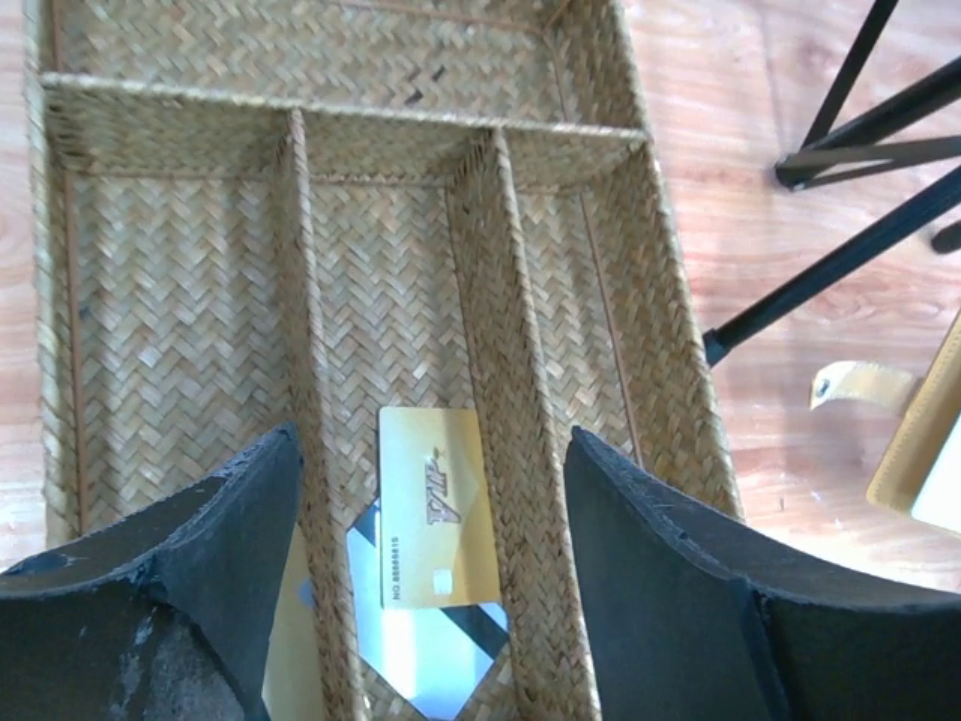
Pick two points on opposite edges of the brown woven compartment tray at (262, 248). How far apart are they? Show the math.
Physical span ~ 25.3 cm
Opposite edges: (41, 360), (702, 356)
Apparent span = sqrt((702 - 41)**2 + (360 - 356)**2) = 661 px
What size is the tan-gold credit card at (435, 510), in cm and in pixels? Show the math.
Physical span ~ 8.5 cm
Opposite edges: (431, 408), (440, 608)
Apparent span = sqrt((440 - 431)**2 + (608 - 408)**2) = 200 px
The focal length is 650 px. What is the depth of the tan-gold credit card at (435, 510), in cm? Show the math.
Depth = focal length * physical span / apparent span = 650 * 8.5 / 200 = 27.6 cm
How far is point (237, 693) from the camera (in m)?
0.103
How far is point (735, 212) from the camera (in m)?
0.400
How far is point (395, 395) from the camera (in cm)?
29.0
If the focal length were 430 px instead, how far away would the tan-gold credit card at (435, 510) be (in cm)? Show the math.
Depth = focal length * physical span / apparent span = 430 * 8.5 / 200 = 18.3 cm
